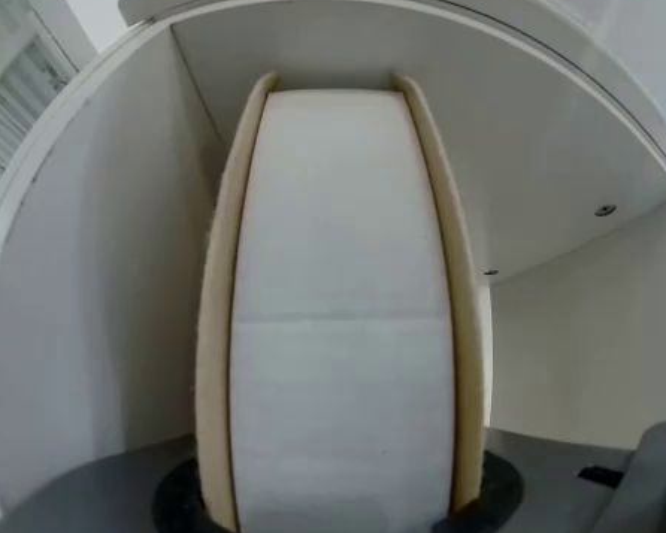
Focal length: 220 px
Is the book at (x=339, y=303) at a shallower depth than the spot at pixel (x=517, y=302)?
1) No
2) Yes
2
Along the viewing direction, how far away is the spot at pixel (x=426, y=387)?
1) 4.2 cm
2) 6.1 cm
2
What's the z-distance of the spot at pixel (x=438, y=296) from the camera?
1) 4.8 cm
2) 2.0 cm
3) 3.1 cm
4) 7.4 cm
4
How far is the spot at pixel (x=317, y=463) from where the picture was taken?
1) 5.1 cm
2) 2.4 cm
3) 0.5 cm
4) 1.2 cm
1
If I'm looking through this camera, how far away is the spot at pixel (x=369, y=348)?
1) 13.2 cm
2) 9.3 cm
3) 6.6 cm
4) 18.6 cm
3
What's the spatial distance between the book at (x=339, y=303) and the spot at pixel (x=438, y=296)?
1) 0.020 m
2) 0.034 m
2
